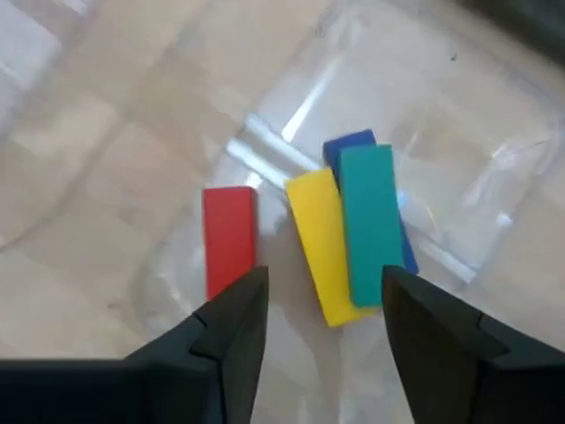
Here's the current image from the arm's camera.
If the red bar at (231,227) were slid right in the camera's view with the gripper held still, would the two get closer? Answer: yes
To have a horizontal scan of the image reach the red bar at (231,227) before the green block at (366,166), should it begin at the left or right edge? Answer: left
